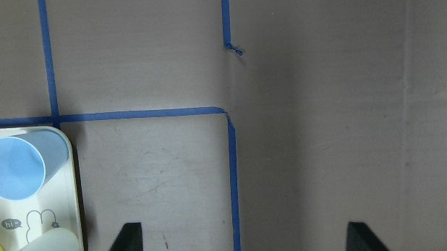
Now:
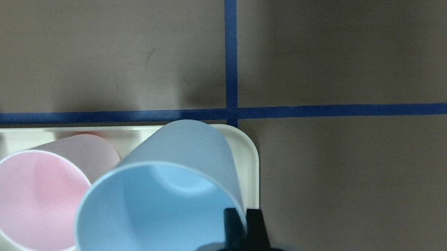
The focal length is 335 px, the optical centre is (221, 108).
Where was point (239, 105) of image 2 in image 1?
[59, 114]
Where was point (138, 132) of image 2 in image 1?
out of view
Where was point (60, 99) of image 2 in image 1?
out of view
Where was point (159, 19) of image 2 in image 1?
[4, 61]
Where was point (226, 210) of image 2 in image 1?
on the gripper
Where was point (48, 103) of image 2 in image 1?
out of view
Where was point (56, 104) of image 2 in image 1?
out of view
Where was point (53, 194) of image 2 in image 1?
out of view
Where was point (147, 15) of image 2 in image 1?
out of view
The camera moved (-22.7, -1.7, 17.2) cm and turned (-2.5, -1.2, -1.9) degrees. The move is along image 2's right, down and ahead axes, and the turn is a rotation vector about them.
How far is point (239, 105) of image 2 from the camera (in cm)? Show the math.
Match in image 1: (59, 114)
Lens distortion: small
Without the rotation = (59, 114) rotated by (2.5, 1.2, 1.9) degrees = (68, 94)
Disparity in x = 68 - 239 = -171 px
Pixels from centre = 68 - 221 = -153 px
Depth = (focal length * move right - pixels from centre * move ahead) / disparity = (335 * (-22.7) - (-153) * 17.2) / (-171) = (-7604.5 - (-2631.6)) / (-171) = -4972.9 / (-171) = 29.1 cm
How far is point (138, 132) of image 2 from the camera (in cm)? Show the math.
Match in image 1: out of view, so can't triangulate
Depth by eye ~ 29.3 cm
